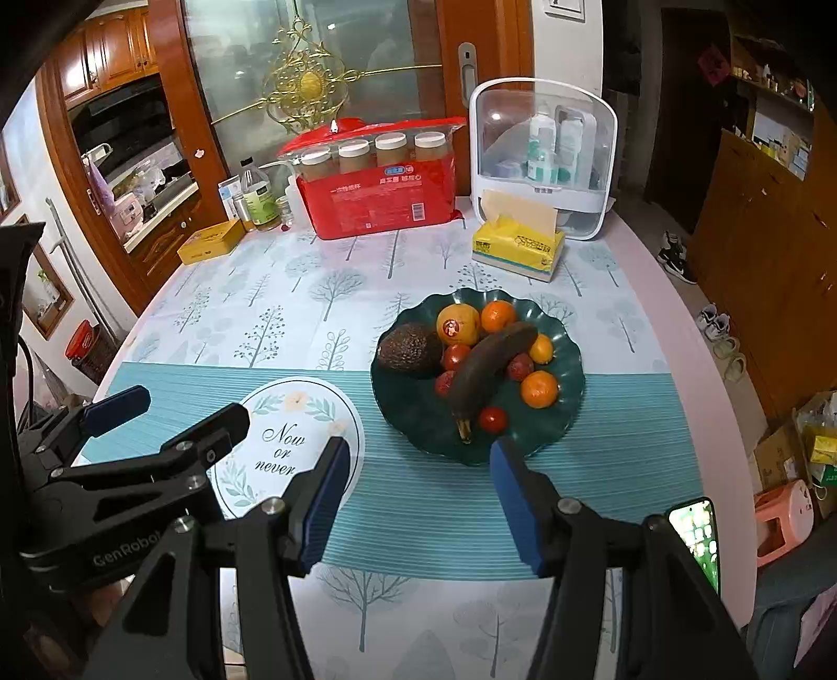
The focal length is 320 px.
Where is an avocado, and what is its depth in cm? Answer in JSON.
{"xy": [411, 347], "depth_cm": 32.6}
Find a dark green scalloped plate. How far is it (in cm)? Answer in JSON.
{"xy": [418, 424], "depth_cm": 31.9}
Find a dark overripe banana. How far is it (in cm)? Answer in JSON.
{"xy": [483, 369], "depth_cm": 30.3}
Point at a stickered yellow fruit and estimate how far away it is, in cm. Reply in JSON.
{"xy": [457, 325], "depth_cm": 35.1}
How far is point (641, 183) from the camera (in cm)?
221.9
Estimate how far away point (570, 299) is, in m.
0.429
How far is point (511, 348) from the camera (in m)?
0.322
